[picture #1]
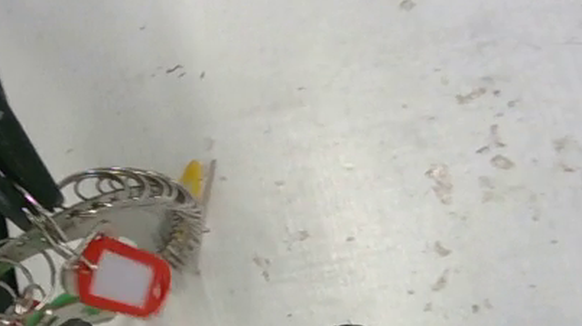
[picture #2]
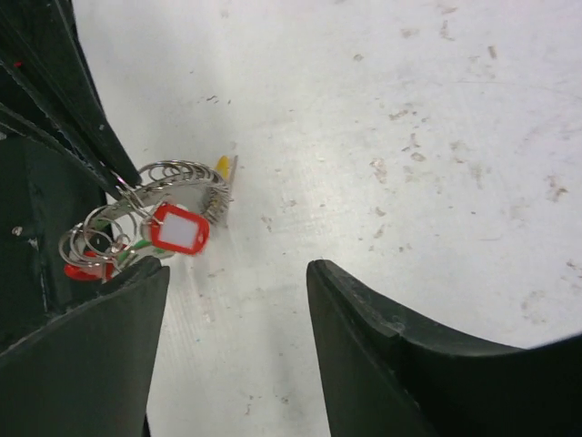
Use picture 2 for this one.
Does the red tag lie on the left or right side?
Left
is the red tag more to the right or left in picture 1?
Left
